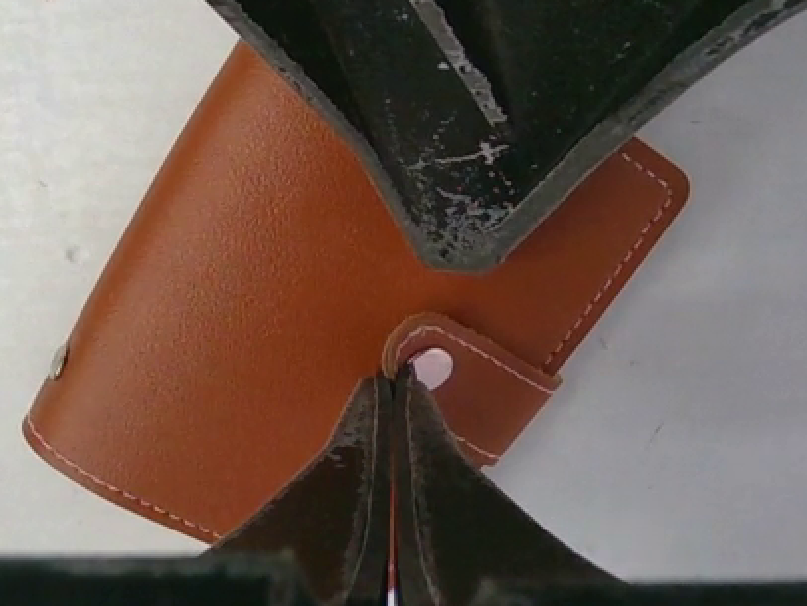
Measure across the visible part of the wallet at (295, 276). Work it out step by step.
Actual size ≈ 7.9 cm
Endpoints: (147, 191), (536, 413)
Size in pixels = √((536 − 147)² + (413 − 191)²) = 448 px
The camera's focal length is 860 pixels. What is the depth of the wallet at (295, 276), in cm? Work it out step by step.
Depth = focal length × actual size / size in pixels = 860 × 7.9 / 448 = 15.2 cm
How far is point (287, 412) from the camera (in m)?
0.154
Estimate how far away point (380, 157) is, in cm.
11.9
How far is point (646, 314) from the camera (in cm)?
17.7
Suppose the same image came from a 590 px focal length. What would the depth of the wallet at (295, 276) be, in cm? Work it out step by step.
Depth = focal length × actual size / size in pixels = 590 × 7.9 / 448 = 10.4 cm
